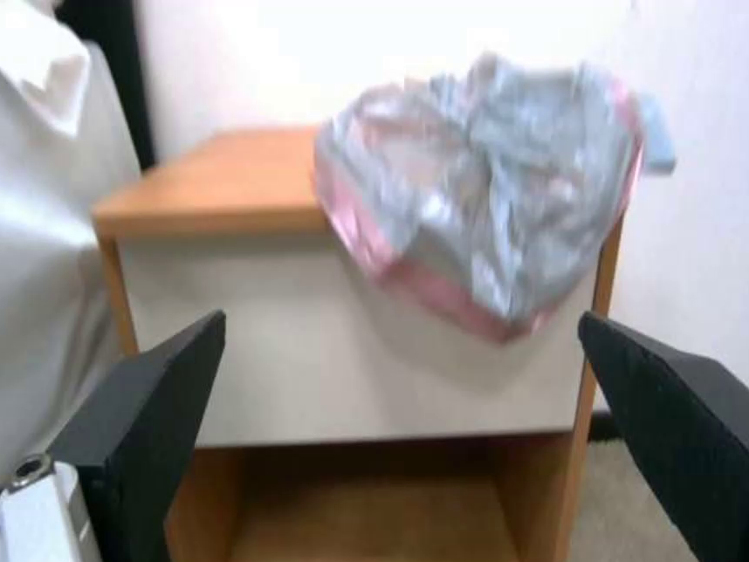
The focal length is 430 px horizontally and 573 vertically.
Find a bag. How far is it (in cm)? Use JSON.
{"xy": [484, 187], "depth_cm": 26.1}
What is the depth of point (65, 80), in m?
0.372
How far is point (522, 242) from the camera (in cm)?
24.6
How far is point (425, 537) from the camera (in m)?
0.559
